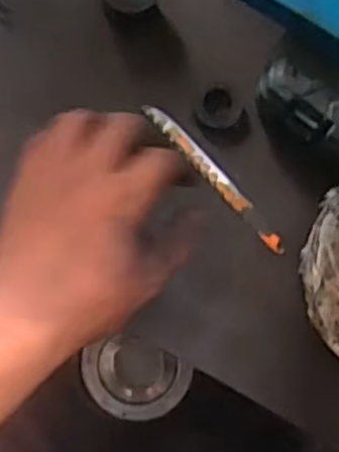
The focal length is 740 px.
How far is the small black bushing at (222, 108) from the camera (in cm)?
57.2
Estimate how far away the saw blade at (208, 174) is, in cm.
57.8
